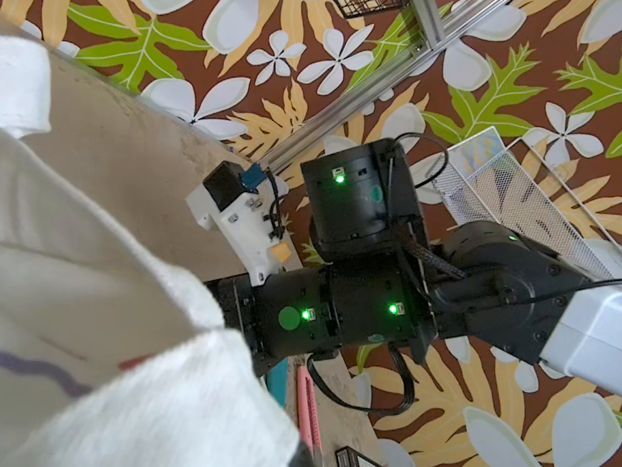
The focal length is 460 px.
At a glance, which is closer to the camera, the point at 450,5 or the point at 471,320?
the point at 471,320

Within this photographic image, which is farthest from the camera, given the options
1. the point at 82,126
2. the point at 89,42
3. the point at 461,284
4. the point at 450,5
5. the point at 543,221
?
the point at 450,5

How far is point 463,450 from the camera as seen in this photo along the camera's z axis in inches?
28.63

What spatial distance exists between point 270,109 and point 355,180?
0.569 meters

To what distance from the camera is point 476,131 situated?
30.85 inches

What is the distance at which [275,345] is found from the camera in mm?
315

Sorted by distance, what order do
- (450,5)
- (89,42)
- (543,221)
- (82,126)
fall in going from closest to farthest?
(82,126) → (89,42) → (543,221) → (450,5)

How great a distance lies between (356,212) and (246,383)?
7.65 inches

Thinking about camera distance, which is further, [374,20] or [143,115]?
[374,20]

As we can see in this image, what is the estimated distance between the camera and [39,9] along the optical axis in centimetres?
47.1

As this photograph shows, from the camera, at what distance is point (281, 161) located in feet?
3.016

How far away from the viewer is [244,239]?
0.358m

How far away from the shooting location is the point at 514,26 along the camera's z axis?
0.787 metres

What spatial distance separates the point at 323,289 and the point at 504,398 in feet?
1.731

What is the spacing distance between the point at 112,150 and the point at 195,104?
255 mm

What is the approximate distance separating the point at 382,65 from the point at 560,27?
290mm

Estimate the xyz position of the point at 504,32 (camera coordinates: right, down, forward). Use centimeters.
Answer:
(32.9, -32.5, 79.2)

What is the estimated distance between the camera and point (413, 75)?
85.1cm

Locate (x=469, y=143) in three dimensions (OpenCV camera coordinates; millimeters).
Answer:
(241, -131, 715)

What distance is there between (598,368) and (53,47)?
0.591m

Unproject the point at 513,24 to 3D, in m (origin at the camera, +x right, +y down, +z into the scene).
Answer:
(0.344, -0.335, 0.788)

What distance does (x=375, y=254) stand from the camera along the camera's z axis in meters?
0.291

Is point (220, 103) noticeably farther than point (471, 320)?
Yes
